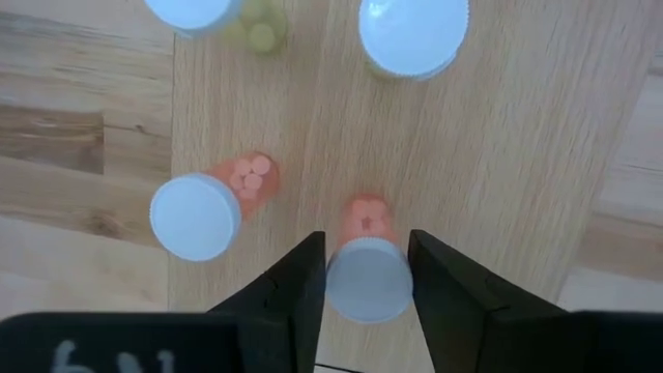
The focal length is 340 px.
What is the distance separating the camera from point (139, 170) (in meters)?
0.216

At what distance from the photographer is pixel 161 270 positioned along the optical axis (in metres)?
0.233

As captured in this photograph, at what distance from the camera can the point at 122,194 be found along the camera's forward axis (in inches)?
8.72

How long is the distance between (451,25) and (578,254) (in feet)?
0.619

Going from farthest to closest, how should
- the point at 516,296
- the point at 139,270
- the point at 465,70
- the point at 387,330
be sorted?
the point at 139,270, the point at 387,330, the point at 465,70, the point at 516,296

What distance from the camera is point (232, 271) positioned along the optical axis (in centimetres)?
17.4

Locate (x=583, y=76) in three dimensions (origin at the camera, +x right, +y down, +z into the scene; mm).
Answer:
(101, -46, 134)

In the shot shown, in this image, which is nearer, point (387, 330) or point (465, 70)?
point (465, 70)

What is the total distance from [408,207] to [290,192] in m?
0.056

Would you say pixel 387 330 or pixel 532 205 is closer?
pixel 532 205

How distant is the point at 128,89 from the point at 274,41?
0.120 meters

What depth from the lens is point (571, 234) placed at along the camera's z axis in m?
0.152

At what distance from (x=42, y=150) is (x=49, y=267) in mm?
87

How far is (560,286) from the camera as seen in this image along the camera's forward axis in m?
0.159

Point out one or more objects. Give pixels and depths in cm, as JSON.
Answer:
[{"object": "shelf", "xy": [519, 155], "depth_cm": 14.5}, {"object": "small pink bottle", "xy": [365, 271], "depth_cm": 9.8}]

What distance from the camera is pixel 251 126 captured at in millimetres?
154

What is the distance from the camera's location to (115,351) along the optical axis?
3.6 centimetres

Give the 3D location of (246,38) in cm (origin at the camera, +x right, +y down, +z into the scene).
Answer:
(-3.7, -6.3, 13.9)
